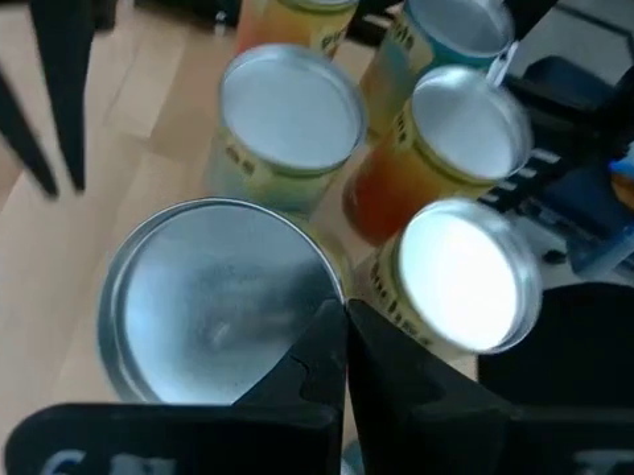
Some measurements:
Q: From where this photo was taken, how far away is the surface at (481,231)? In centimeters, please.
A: ~20.1 centimeters
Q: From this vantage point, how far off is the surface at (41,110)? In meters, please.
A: ~0.403 meters
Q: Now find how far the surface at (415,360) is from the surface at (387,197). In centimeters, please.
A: ~18.1 centimeters
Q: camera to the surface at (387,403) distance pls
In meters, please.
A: ~0.068 meters
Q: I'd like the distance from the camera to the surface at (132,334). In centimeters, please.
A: ~12.0 centimeters
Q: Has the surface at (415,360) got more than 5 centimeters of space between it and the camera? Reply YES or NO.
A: YES
